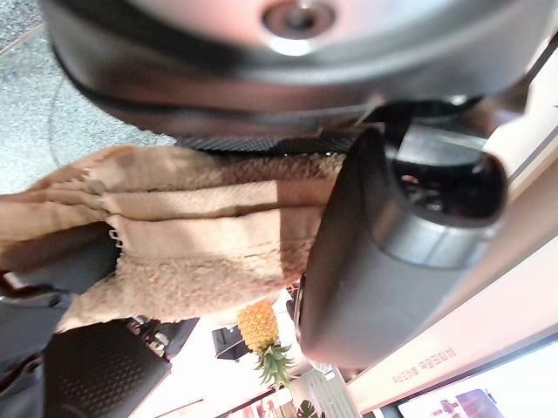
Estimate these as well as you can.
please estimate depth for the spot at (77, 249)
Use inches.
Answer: 3.7 inches
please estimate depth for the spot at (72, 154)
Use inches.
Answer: 22.8 inches
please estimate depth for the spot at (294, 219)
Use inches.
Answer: 3.7 inches
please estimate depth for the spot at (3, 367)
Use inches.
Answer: 3.4 inches
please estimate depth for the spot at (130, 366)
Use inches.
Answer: 6.3 inches
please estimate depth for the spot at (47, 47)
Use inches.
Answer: 17.4 inches
